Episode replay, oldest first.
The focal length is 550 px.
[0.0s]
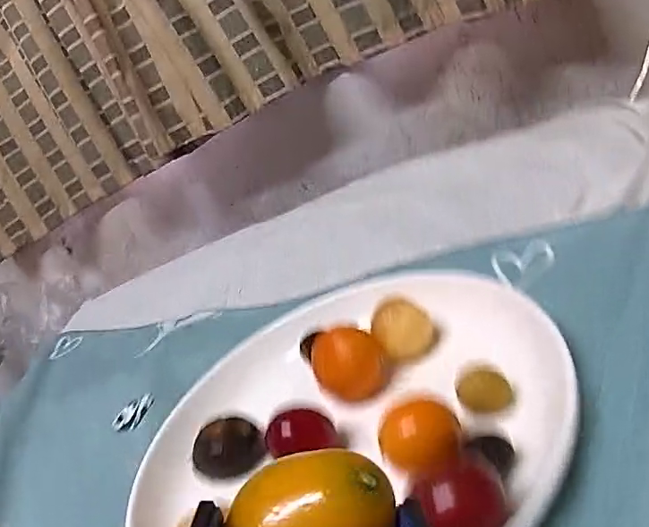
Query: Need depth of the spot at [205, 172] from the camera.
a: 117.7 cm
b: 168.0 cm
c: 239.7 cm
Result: a
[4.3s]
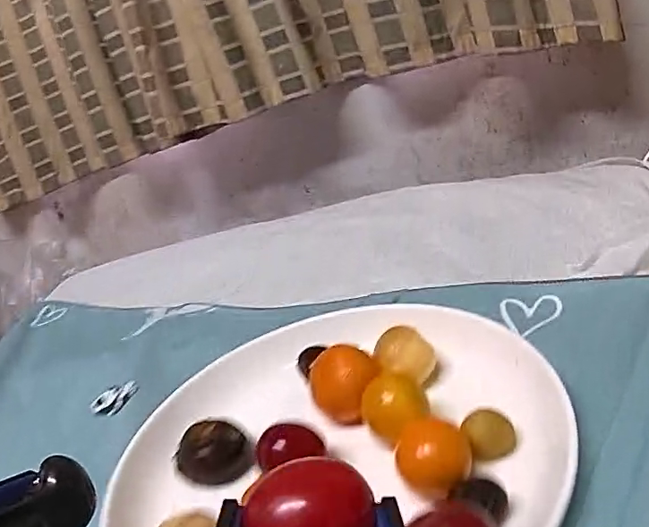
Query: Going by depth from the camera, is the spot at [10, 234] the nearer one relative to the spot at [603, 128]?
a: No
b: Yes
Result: a
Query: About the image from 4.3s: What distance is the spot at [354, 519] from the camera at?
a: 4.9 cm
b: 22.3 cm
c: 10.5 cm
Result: c
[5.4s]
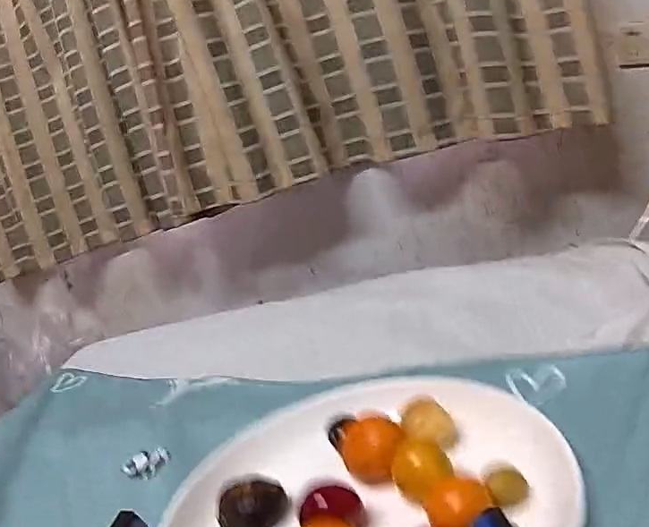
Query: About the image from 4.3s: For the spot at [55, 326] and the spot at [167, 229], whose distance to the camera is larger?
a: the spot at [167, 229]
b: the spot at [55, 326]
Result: a
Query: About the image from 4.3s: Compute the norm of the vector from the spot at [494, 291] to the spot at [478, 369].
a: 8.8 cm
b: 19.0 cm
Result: a
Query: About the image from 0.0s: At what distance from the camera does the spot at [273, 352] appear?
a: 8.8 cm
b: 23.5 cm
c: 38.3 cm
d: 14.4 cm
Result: c
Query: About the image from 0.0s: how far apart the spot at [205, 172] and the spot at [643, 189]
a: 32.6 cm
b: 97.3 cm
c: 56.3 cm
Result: b
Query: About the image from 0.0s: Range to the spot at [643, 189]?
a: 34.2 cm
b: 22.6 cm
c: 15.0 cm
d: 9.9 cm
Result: a
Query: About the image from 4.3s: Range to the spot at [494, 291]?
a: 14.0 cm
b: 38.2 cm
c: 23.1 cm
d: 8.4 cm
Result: b
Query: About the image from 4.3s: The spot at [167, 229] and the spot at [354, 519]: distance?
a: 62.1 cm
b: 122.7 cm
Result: b
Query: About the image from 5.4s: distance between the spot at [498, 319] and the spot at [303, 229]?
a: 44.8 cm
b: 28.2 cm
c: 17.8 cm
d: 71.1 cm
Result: d
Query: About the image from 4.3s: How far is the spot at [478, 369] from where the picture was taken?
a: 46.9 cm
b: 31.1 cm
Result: b
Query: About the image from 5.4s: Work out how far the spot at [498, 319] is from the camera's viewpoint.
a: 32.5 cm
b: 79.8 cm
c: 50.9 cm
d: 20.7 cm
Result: c
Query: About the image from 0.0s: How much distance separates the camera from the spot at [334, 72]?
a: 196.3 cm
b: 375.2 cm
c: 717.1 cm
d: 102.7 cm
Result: d
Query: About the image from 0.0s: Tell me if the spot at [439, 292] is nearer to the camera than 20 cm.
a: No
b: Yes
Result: a
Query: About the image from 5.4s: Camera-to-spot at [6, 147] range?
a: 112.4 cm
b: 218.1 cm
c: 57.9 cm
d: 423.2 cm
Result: a
